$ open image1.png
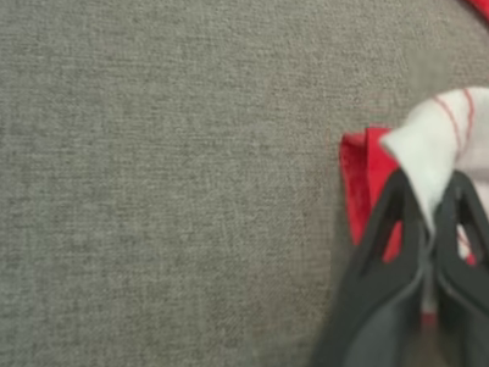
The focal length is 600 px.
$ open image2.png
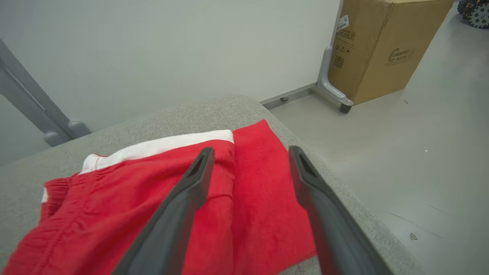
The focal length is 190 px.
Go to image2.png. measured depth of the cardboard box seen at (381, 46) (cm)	68.7
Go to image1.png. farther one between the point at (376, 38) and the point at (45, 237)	point at (376, 38)
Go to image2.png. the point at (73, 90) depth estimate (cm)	42.8
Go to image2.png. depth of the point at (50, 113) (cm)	42.8
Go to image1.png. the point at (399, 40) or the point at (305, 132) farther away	point at (399, 40)
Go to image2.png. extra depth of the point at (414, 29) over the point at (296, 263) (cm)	56.4
